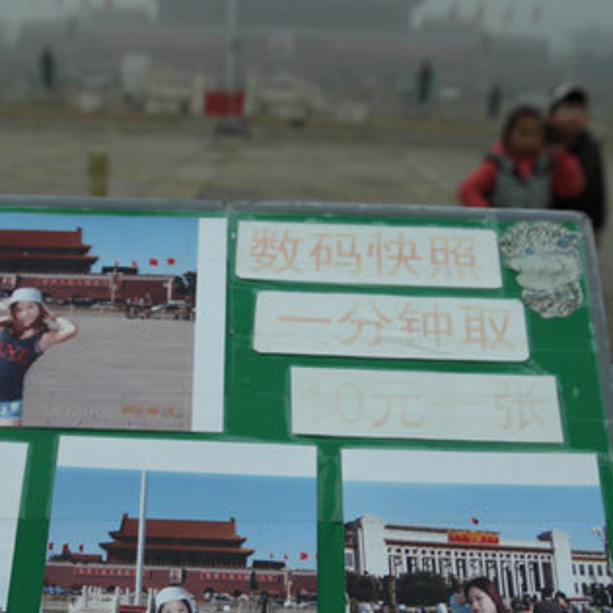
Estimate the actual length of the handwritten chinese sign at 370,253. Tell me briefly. Measured end to end, the handwritten chinese sign at 370,253 is approximately 107 mm.
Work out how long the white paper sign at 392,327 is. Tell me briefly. The longest visible dimension of the white paper sign at 392,327 is 109 mm.
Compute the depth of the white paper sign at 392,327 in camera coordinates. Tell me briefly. The white paper sign at 392,327 lies at roughly 457 mm from the camera.
